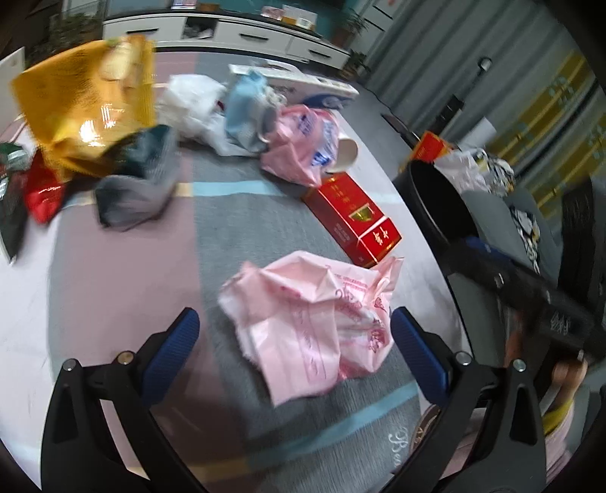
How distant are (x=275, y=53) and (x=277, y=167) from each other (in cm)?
188.2

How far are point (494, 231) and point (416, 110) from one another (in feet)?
5.909

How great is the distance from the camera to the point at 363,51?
179.7 centimetres

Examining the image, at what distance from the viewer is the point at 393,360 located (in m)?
0.178

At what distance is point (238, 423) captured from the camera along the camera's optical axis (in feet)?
0.370

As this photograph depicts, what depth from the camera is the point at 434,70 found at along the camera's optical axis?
1.427 m

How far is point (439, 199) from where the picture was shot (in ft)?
1.466

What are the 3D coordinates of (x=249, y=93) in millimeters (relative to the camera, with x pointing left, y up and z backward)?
(39, 133, -172)

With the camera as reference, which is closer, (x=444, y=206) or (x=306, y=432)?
(x=306, y=432)

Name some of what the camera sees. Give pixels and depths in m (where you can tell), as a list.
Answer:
- white plastic bag (193, 106): 0.165 m
- crumpled pink plastic bag (314, 326): 0.124 m
- yellow snack bag (91, 102)
- red wrapper (42, 190)
- grey crumpled bag (136, 190): 0.125 m

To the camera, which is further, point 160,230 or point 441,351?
point 160,230

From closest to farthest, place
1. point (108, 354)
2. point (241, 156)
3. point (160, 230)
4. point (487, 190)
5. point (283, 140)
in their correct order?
point (108, 354) → point (160, 230) → point (283, 140) → point (241, 156) → point (487, 190)

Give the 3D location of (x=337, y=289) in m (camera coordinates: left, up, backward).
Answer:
(-0.022, -0.023, -0.117)

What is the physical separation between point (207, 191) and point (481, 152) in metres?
1.551

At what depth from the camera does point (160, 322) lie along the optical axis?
0.413ft

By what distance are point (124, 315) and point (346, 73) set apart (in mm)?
2638

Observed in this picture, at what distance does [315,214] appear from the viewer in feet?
0.728

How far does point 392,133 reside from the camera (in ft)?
5.357
